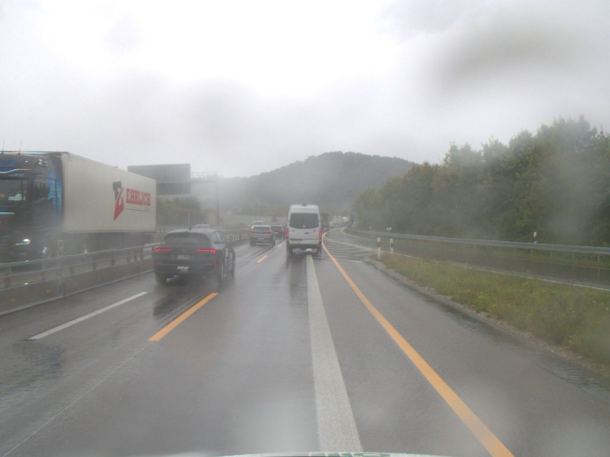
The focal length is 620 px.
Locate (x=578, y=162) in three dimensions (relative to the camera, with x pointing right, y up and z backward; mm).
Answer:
(15391, 3516, -34452)

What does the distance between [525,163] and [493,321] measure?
37.4m

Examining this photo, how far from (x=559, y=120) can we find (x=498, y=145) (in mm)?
6940

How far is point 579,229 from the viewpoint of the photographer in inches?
1336

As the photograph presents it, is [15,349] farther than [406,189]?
No

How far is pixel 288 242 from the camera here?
1307 inches

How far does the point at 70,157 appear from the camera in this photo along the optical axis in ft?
77.8

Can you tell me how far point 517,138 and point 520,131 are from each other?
2.74 ft

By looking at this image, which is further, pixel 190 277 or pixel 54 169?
pixel 54 169

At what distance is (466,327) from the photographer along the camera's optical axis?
9460mm

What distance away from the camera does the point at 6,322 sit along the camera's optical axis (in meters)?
9.79

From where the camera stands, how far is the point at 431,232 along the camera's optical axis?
61.1 m

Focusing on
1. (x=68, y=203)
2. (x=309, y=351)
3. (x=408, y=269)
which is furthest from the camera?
(x=68, y=203)

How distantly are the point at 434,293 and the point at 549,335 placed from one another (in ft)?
20.2

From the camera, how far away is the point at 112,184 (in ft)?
91.6

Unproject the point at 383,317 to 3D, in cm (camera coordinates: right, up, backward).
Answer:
(134, -145, -1053)

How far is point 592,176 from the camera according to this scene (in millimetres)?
35352

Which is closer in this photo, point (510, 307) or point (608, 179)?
point (510, 307)

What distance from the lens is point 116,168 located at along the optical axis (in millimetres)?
28361

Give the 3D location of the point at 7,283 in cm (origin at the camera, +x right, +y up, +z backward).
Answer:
(-524, -93, -1087)

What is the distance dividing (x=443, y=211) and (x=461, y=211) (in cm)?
623

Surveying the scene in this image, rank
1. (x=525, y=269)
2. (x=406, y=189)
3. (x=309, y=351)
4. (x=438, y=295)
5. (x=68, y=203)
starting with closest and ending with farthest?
(x=309, y=351), (x=438, y=295), (x=525, y=269), (x=68, y=203), (x=406, y=189)

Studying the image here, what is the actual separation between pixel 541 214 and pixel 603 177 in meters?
6.36
